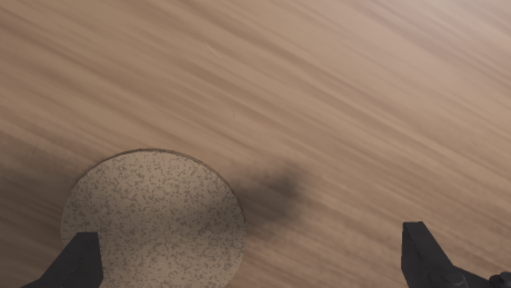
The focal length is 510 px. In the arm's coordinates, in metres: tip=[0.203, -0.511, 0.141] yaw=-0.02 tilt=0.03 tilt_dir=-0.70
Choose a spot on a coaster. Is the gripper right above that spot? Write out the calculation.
Coaster: pixel (159, 220)
Going straight down, the gripper lands at: (254, 163)
Error right in the picture ≈ -0.047 m
Error up in the picture ≈ -0.027 m
Picture right, in the arm's axes = (cos(yaw), sin(yaw)) = (cos(-0.02), sin(-0.02)) = (1.000, -0.020)
Picture up, in the arm's axes = (-sin(yaw), cos(yaw)) = (0.020, 1.000)
Move = error right × picture right + error up × picture up = -0.047 × (1.000, -0.020) + (-0.027) × (0.020, 1.000) = (-0.048, -0.026) m
Target = tip + move = (0.203, -0.511) + (-0.048, -0.026) = (0.155, -0.537) m
Distance to move = √((-0.048)² + (-0.026)²) = 0.055 m
Lined up (within 0.02 m)? 0.055 ≥ 0.02, so no
